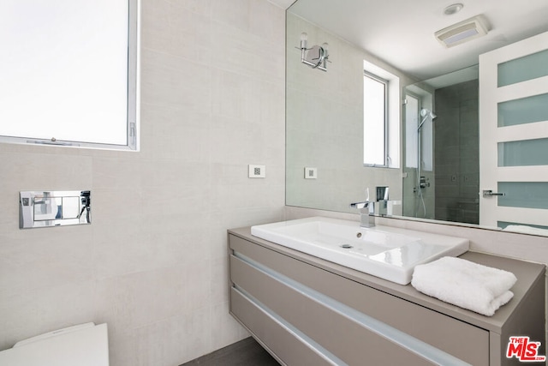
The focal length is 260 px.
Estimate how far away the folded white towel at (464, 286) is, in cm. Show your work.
Opposite edges: (413, 269), (512, 297)
Real size ≈ 27.6 cm
Apparent size = √((512 − 413)² + (297 − 269)²) = 103 px
Distance from the camera = focal length × real size ÷ apparent size = 260 × 27.6 ÷ 103 = 69.7 cm
